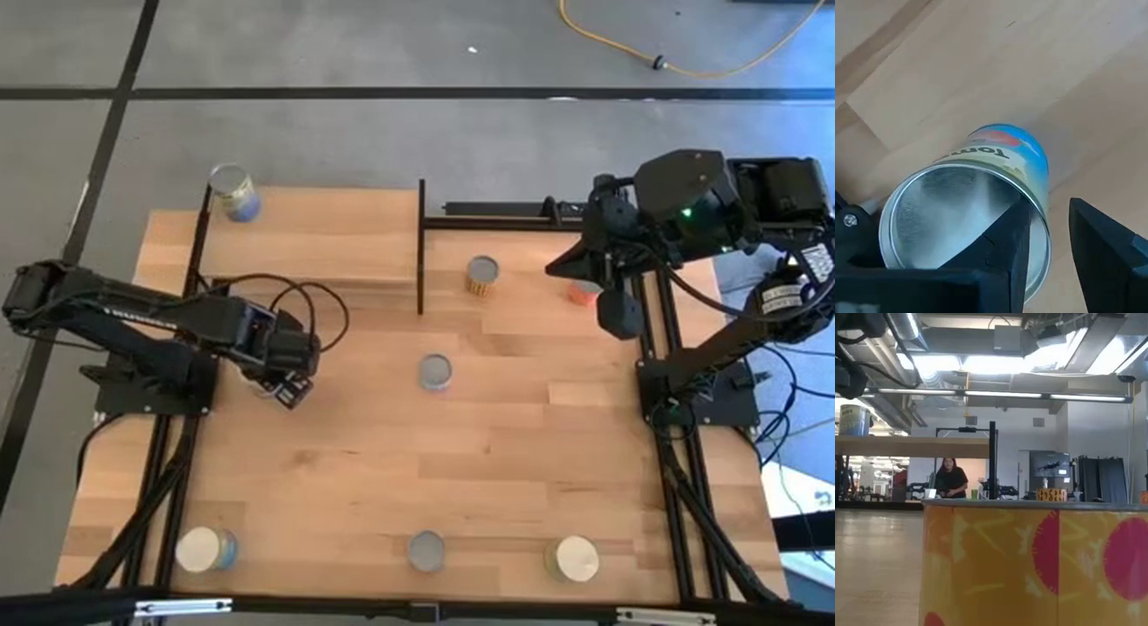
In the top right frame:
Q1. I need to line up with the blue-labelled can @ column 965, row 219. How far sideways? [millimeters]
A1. That's 36 mm left.

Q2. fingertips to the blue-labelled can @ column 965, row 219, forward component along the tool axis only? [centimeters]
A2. 2.1 cm more.

